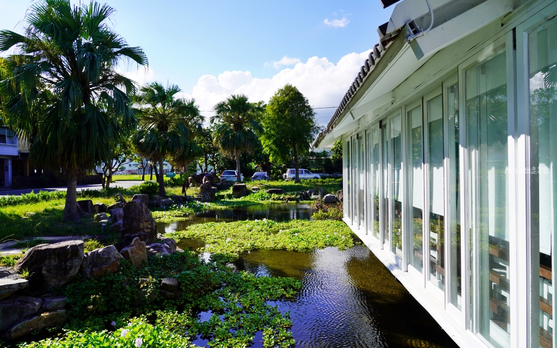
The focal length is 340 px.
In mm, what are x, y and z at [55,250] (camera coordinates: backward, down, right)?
(-5148, 1169, -3414)

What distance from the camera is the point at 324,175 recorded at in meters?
36.5

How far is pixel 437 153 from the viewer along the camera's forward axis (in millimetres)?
3416

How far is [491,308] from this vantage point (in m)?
2.47

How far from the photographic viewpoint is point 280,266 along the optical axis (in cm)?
696

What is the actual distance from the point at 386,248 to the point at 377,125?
2.05 m

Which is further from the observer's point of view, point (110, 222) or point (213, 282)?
point (110, 222)

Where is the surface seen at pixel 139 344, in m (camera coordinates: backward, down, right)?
(-3.08, 1.56, -1.28)

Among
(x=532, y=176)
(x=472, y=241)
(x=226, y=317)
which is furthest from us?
(x=226, y=317)

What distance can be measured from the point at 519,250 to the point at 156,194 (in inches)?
762

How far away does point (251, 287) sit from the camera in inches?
219

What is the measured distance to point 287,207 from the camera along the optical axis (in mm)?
17688

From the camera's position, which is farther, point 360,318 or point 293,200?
point 293,200

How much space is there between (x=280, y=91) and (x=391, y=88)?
26.0 meters

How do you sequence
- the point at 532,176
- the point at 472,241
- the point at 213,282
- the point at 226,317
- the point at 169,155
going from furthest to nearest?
the point at 169,155 > the point at 213,282 > the point at 226,317 > the point at 472,241 > the point at 532,176

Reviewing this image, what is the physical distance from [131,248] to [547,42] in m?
6.31

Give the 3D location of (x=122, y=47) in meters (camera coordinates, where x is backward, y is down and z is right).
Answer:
(-11.27, -4.25, -5.24)

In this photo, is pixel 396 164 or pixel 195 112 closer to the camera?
pixel 396 164

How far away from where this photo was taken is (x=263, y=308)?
4809mm

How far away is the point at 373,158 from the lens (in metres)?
6.17

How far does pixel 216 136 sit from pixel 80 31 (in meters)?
17.5

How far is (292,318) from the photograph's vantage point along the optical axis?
4.56 metres

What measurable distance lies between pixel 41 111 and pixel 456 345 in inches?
456
